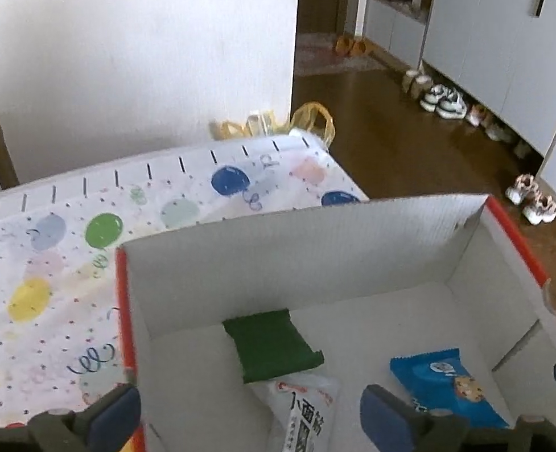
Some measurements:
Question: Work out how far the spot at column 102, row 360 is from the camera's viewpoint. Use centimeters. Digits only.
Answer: 30.1

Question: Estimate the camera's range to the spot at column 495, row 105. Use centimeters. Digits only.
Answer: 185.4

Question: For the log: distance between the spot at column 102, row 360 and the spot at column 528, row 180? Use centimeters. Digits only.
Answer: 185.5

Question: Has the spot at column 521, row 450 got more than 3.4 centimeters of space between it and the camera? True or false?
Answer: true

